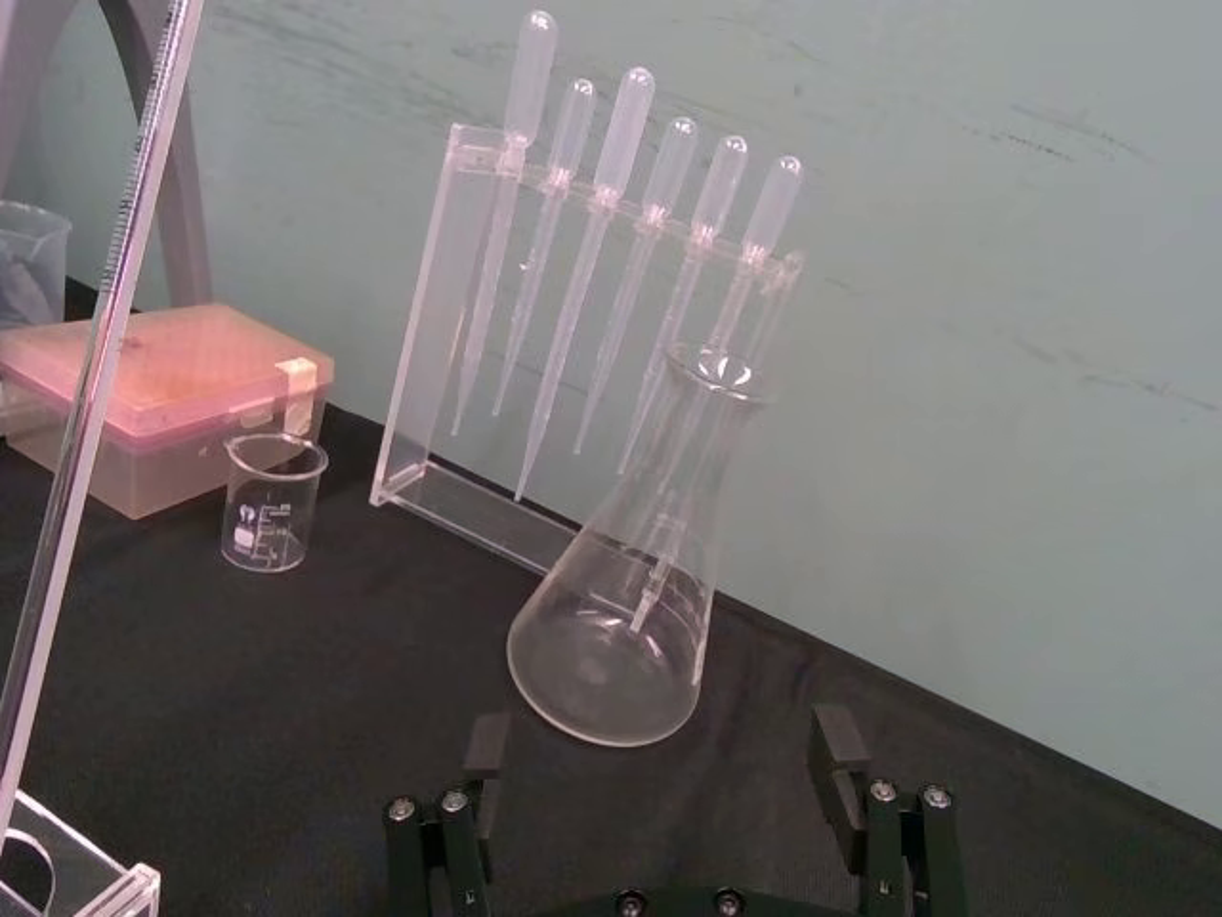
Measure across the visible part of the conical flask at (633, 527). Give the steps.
True size ≈ 15.8 cm
Endpoints: (587, 740), (674, 345)
Size in the image = √((674 − 587)² + (740 − 345)²) = 404 px
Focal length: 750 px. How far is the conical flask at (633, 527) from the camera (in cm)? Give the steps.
Depth = focal length × true size / size in the image = 750 × 15.8 / 404 = 29.3 cm
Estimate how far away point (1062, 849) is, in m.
0.331
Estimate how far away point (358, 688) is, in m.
0.284
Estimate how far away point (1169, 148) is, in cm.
48.7
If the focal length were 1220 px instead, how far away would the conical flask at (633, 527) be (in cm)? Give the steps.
Depth = focal length × true size / size in the image = 1220 × 15.8 / 404 = 47.7 cm
